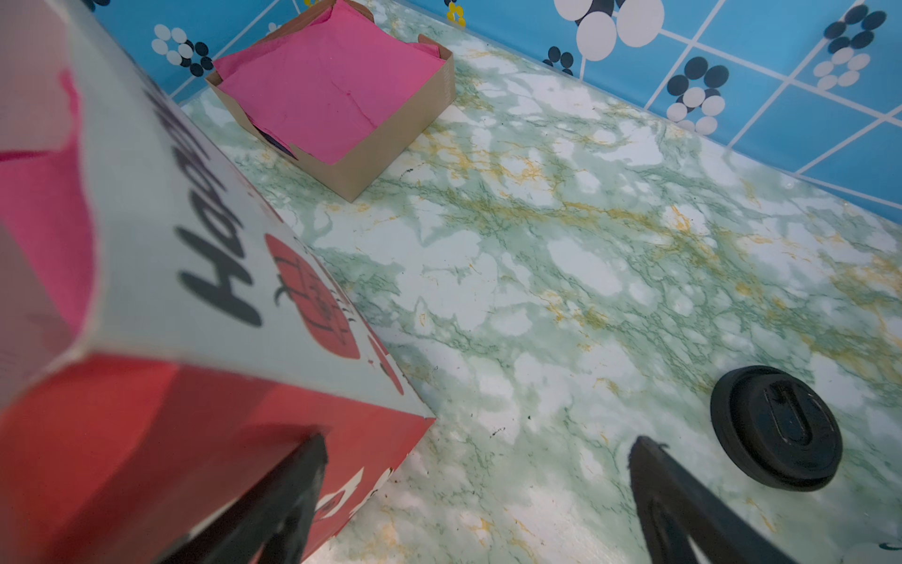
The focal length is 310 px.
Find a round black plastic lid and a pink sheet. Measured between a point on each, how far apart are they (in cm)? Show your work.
Round black plastic lid: at (772, 419), depth ≈ 25.0 cm
Pink sheet: at (317, 89), depth ≈ 37.9 cm
Gap across the image ≈ 53.2 cm
Depth gap = 37.9 − 25.0 = 12.9 cm
Straight-line distance = √(gap across the image² + depth gap²) = √(53.2² + 12.9²) = 54.7 cm
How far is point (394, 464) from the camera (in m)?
0.23
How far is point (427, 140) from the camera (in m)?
0.40
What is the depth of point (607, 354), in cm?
29.8
